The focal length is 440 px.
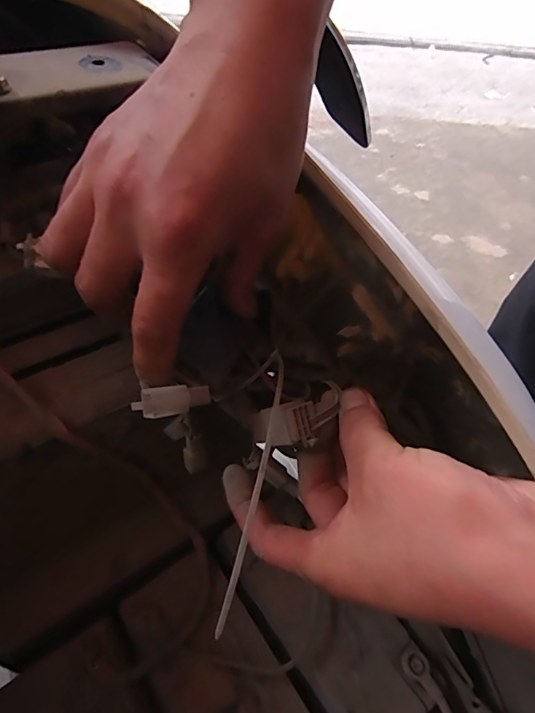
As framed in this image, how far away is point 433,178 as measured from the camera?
5.343 ft

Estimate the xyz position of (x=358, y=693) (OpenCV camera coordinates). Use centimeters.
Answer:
(5.9, 21.6, 28.1)

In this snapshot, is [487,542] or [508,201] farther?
[508,201]

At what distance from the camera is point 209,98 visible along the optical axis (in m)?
0.16

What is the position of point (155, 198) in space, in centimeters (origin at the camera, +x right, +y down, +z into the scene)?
(-4.1, -5.8, 16.2)

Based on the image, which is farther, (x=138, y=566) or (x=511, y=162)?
(x=511, y=162)

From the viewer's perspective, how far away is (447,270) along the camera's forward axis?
1.31m

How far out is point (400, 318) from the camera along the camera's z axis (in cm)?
31.7

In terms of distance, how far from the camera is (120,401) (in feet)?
0.85

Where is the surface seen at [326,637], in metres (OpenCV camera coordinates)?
(0.040, 0.191, 0.297)

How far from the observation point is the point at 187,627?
0.950 ft

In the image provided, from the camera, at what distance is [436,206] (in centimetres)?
151.4

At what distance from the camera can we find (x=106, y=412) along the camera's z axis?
257mm

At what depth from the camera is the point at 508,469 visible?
0.28 metres

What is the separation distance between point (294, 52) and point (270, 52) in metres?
0.01

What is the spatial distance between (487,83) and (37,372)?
2.54m

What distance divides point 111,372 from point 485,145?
2.03m

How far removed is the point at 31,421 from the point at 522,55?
2868mm

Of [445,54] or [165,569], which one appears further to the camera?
[445,54]

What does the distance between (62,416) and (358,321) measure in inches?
9.17

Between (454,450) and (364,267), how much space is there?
15.1 centimetres

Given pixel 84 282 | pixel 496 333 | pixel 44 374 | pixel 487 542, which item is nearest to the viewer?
pixel 487 542

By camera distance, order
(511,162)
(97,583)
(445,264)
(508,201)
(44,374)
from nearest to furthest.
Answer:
(44,374) → (97,583) → (445,264) → (508,201) → (511,162)
